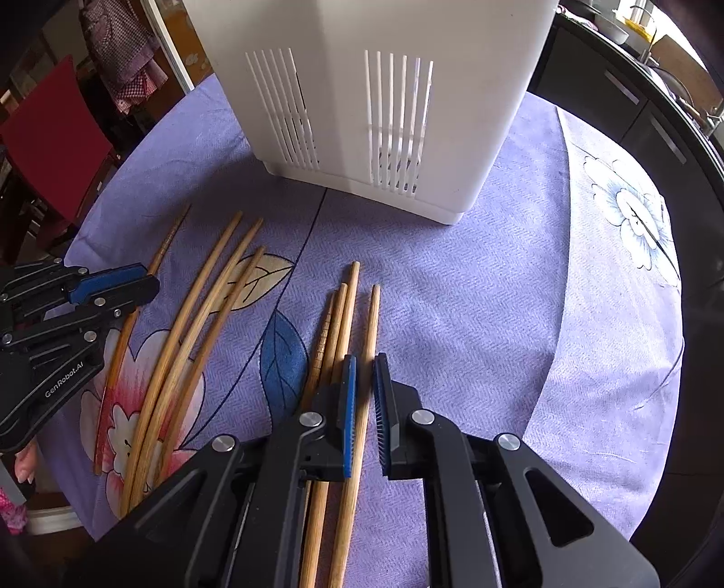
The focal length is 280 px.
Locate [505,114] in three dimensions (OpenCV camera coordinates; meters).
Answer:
(0.050, -0.063, 0.070)

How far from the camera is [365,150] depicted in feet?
0.39

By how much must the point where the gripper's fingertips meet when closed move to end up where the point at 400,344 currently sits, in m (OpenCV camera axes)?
(0.019, -0.014, 0.004)

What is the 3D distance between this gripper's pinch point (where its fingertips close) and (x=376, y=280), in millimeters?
49

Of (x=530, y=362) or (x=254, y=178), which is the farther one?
(x=254, y=178)

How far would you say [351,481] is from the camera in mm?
111

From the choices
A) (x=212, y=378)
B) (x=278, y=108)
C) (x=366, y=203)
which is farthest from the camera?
(x=366, y=203)

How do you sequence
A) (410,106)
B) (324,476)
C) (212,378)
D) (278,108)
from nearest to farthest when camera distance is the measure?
(324,476) < (410,106) < (278,108) < (212,378)

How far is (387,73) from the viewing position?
7.3 centimetres

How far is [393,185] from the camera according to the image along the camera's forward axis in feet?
0.44

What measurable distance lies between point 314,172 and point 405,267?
77 mm

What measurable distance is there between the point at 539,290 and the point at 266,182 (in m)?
0.18

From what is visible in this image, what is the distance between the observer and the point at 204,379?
0.13 m

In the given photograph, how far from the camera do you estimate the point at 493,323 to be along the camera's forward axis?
0.435ft

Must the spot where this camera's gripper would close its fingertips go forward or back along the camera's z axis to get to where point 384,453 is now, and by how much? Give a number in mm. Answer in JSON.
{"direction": "back", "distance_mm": 60}

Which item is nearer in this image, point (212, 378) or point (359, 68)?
point (359, 68)

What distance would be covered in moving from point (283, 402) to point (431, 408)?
7.2 centimetres

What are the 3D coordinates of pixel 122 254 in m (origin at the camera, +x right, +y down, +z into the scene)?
(-0.192, -0.036, 0.163)

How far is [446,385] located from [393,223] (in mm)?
92

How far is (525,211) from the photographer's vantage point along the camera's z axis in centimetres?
15.4

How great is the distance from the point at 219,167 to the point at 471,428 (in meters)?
0.24

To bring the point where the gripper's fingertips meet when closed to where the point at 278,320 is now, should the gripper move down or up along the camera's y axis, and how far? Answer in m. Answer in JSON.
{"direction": "up", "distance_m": 0.025}

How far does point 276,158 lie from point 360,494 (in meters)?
0.19

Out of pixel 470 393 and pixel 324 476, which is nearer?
pixel 324 476

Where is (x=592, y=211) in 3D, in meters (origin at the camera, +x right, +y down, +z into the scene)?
(0.182, -0.069, 0.154)

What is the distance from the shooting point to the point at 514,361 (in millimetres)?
126

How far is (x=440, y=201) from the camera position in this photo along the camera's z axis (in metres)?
0.13
